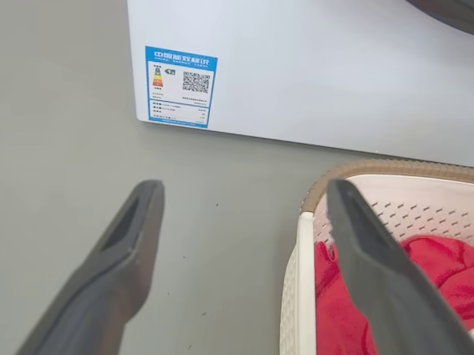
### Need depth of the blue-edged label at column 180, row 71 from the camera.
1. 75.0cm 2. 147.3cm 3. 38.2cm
3

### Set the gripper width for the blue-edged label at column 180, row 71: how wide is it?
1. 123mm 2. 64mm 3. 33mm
2

